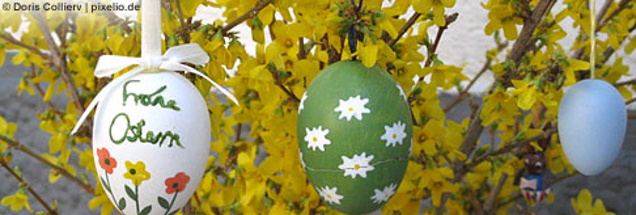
How far would I have to move to get from the white ribbon bow at x=151, y=66 to the small blue figurine at x=534, y=178 in a straight line?
A. 29.1 centimeters B. 58.4 centimeters
Answer: A
Depth difference? the small blue figurine at x=534, y=178 vs. the white ribbon bow at x=151, y=66.
A. 76.6 centimeters B. 19.7 centimeters C. 38.8 centimeters
Answer: B
Find the depth of pixel x=122, y=151.
A. 12.1 centimeters B. 40.8 centimeters C. 22.2 centimeters
Answer: B
So how far away from us is pixel x=385, y=173 in this picture?
A. 82.7 centimeters B. 158.5 centimeters C. 22.5 centimeters D. 43.2 centimeters
Answer: D
Estimate the distance from the camera to pixel x=109, y=168.
A. 71.0 centimeters B. 41.6 centimeters
Answer: B
depth of pixel x=429, y=4
A. 27.4 centimeters B. 45.1 centimeters
Answer: B
